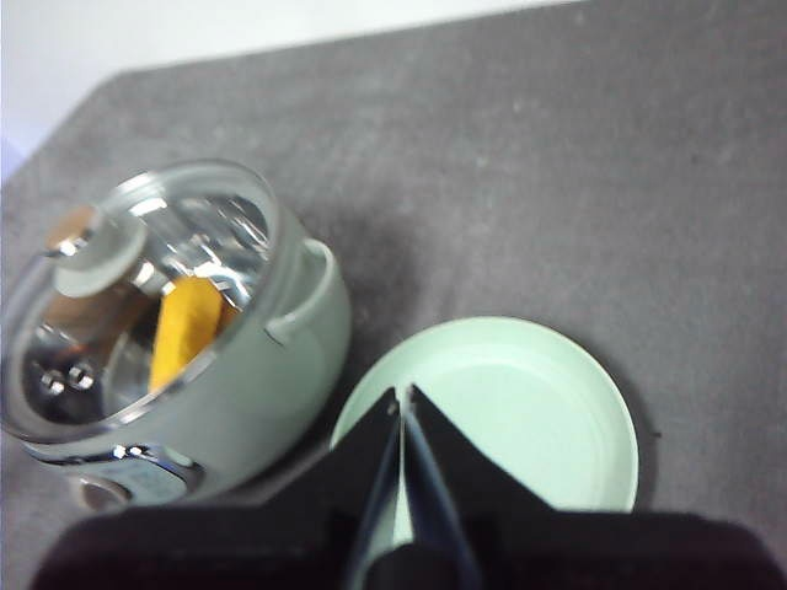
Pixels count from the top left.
<question>Would a move to the left bring the gripper in line with the orange-yellow wedge at pixel (188, 325)? Write 1 for yes and 0 for no.</question>
<answer>1</answer>
<question>How far does the hand have to reach forward to get level with the orange-yellow wedge at pixel (188, 325)? Report lengths in centimeters. No need to be exact.</question>
<answer>28 centimetres.</answer>
